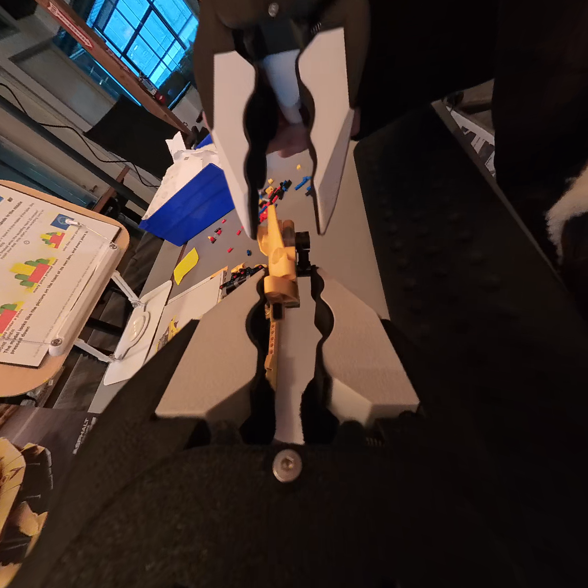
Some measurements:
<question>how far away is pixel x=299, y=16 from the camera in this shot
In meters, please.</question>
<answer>0.127</answer>
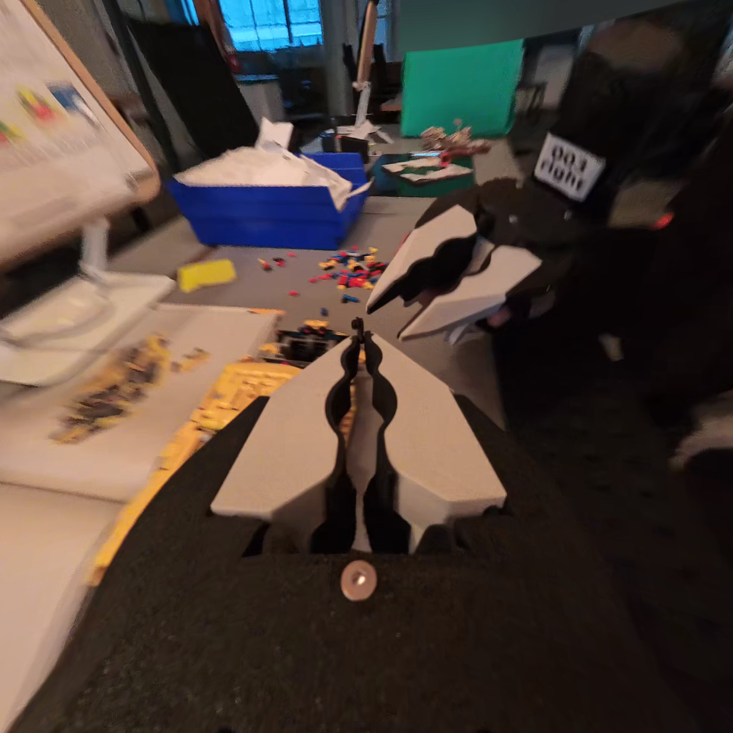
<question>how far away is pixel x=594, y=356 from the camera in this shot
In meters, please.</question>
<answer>0.283</answer>
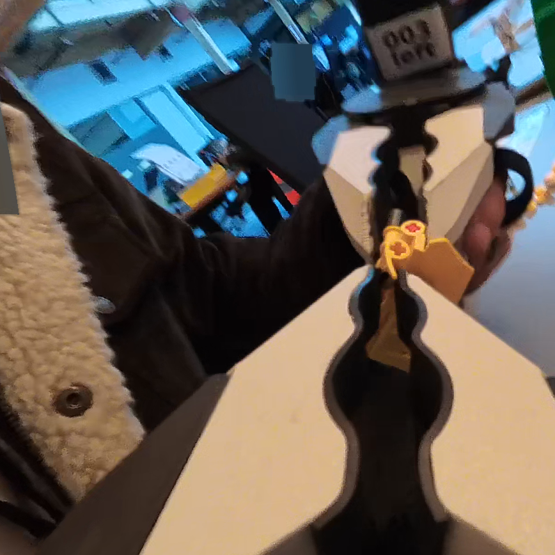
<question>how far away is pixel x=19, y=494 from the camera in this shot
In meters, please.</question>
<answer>0.286</answer>
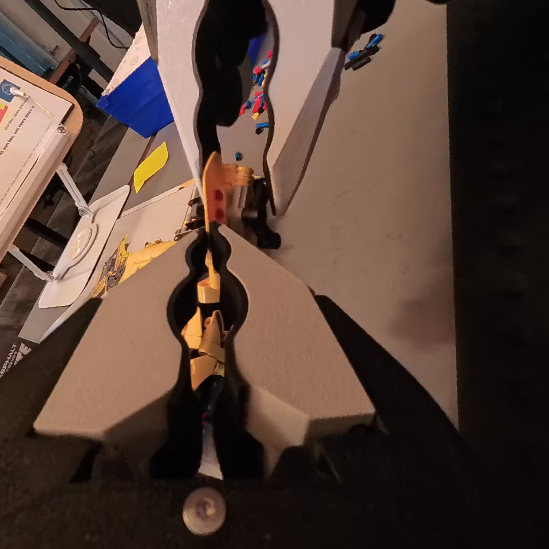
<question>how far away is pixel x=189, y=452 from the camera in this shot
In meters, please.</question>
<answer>0.231</answer>
